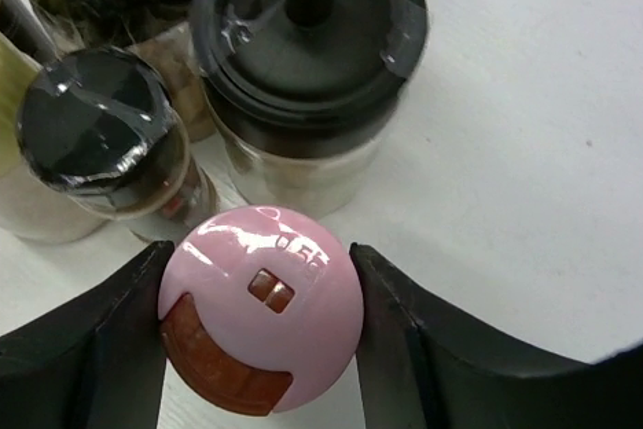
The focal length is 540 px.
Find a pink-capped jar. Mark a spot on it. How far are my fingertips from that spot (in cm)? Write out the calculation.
Where the fingertips would meet: at (260, 255), depth ≈ 14.9 cm
Pink-capped jar: at (263, 299), depth ≈ 11.6 cm
Ahead = object depth − fingertip depth = 11.6 − 14.9 = -3.3 cm
Right of the fingertips ≈ 0.1 cm
Down from the fingertips ≈ 0.5 cm
Straight-line distance = √(ahead² + right² + down²) = √((-3.3)² + 0.1² + 0.5²) = 3.3 cm
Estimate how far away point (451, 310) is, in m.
0.094
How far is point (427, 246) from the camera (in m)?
0.228
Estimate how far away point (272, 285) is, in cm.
11.7
